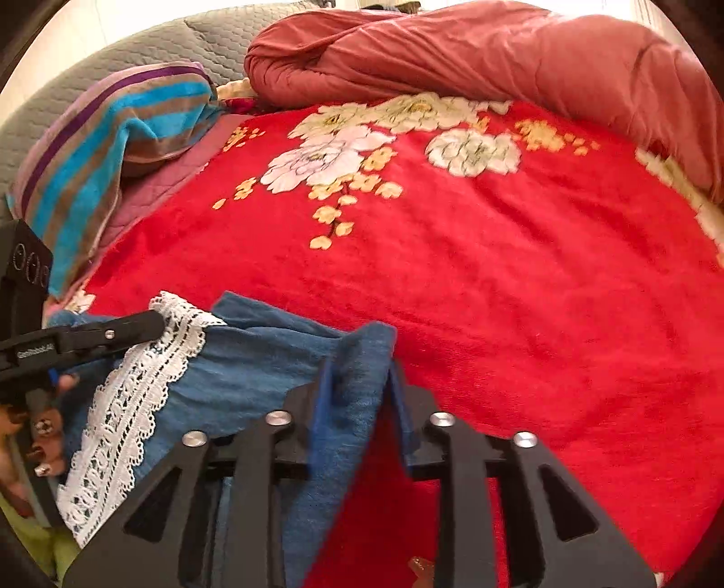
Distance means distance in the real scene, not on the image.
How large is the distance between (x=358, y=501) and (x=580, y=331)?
13.7 cm

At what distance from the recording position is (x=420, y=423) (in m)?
0.075

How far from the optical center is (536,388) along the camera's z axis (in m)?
0.103

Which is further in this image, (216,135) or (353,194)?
(216,135)

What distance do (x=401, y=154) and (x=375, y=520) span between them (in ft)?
0.969

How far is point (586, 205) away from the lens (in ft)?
0.563

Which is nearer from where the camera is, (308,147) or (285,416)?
(285,416)

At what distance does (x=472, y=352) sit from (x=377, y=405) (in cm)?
5.4

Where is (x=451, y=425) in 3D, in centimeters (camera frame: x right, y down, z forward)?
(2.6, 3.7, 7.1)

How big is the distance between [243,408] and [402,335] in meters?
0.083

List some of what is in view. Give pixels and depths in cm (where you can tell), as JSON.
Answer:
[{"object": "striped pillow", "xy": [113, 131]}, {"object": "grey headboard", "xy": [135, 40]}, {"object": "rolled dusty-red quilt", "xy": [497, 59]}, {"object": "lace hem", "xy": [135, 398]}, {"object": "denim leg", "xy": [254, 357], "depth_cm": 12.6}]

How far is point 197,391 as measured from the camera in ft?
0.382

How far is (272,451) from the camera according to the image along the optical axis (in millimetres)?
62

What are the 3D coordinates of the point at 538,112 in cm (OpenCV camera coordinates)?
(26.4, -27.3, 27.9)

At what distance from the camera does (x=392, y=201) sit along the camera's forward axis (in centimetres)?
21.0

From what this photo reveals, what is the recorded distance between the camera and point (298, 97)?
50.7 centimetres

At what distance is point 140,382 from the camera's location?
0.119 metres

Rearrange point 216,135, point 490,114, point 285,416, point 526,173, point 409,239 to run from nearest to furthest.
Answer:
point 285,416 → point 409,239 → point 526,173 → point 490,114 → point 216,135
